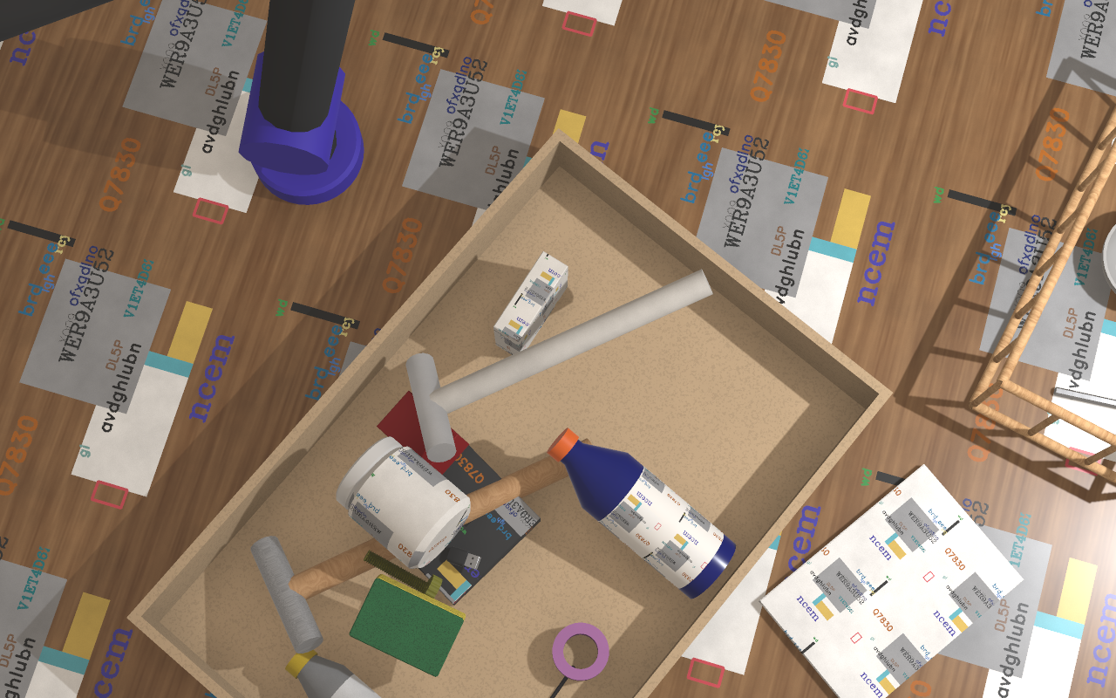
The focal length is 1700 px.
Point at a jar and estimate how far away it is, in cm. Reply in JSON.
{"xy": [403, 502], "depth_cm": 147.9}
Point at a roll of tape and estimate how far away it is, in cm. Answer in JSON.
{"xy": [594, 636], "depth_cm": 155.5}
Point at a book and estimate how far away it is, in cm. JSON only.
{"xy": [891, 590], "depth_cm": 158.0}
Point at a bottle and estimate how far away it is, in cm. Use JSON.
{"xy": [645, 514], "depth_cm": 151.9}
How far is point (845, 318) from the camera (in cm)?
164.9
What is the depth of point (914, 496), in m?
1.600
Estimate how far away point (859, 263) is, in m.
1.661
